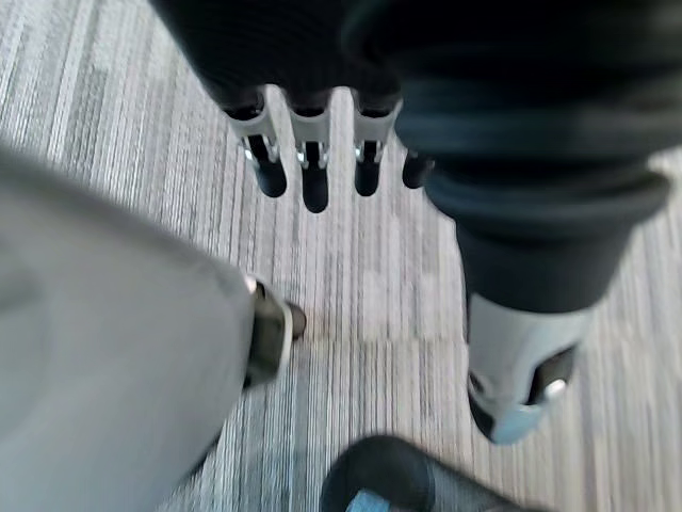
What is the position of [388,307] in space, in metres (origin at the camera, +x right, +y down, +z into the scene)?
(0.061, 0.067, 0.509)

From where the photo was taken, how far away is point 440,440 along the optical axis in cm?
50.4

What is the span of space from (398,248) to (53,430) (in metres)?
0.481

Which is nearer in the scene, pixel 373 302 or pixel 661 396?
pixel 373 302

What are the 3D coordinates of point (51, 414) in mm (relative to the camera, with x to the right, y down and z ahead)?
(-77, 39, 83)

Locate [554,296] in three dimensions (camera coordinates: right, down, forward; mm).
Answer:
(35, 5, 54)

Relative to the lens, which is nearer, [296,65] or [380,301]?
[296,65]

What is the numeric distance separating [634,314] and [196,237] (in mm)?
898

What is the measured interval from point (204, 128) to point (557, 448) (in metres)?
0.793

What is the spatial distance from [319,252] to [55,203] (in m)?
0.400

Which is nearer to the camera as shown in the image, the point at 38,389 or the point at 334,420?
the point at 38,389

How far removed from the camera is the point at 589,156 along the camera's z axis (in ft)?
0.141

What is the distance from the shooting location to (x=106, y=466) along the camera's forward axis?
94 millimetres

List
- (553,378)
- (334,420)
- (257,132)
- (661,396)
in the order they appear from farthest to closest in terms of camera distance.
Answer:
(661,396), (334,420), (257,132), (553,378)

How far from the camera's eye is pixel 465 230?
6.0 cm

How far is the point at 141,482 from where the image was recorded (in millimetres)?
106

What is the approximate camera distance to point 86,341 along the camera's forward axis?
0.091 meters

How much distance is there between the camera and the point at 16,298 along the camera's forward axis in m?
0.079

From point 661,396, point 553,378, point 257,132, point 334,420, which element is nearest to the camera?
point 553,378

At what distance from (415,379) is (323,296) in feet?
0.646

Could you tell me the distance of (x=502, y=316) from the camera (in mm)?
61

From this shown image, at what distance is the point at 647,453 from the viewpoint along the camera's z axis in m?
0.672

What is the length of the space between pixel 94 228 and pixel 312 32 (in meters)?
0.082
